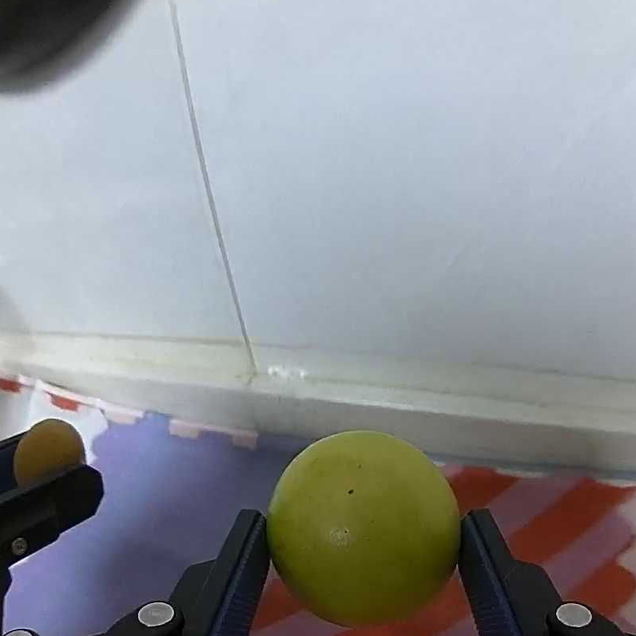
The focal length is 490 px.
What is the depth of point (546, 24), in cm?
12.4
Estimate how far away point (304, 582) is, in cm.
9.8
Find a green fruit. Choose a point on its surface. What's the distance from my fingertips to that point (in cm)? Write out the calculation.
Where the fingertips would meet: pixel (368, 523), depth ≈ 12.9 cm
Green fruit: pixel (363, 514), depth ≈ 9.3 cm
Forward = object depth − fingertip depth = 9.3 − 12.9 = -3.6 cm
Right of the fingertips ≈ -0.1 cm
Down from the fingertips ≈ -1.2 cm
Total distance = √(forward² + right² + down²) = √((-3.6)² + (-0.1)² + (-1.2)²) = 3.8 cm
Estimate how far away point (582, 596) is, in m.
0.192
